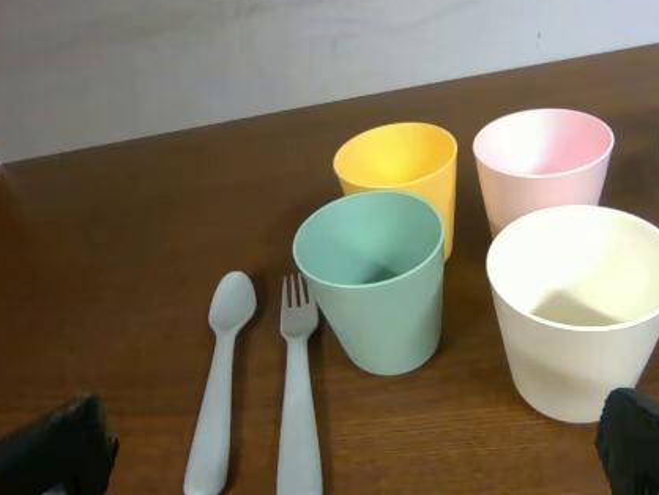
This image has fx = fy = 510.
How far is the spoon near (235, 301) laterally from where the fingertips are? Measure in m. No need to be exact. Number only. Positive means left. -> 0.09
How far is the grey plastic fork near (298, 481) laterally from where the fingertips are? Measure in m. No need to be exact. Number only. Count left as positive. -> 0.03
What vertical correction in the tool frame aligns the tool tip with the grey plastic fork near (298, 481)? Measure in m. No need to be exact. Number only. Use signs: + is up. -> -0.14
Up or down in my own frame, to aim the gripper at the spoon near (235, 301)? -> down
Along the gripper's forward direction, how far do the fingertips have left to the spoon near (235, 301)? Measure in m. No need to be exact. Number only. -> 0.23
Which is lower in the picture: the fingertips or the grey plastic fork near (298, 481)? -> the grey plastic fork near (298, 481)
